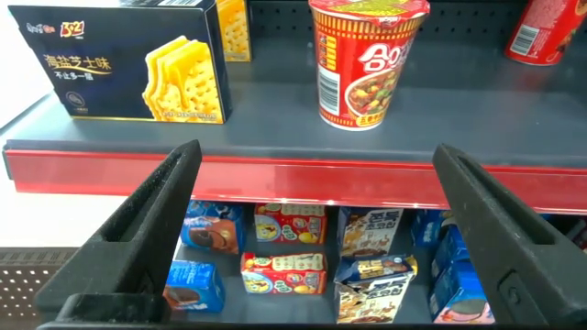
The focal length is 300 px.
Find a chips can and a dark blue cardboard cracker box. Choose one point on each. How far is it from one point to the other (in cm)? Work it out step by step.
Chips can: pixel (553, 17), depth ≈ 33.4 cm
Dark blue cardboard cracker box: pixel (194, 292), depth ≈ 46.5 cm
Gap in the image plane ≈ 58.0 cm
Depth gap = 46.5 − 33.4 = 13.1 cm
Distance = √(gap in the image plane² + depth gap²) = √(58.0² + 13.1²) = 59.5 cm
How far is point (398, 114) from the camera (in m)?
0.275
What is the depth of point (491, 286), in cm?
8.7
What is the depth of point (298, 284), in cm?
50.2
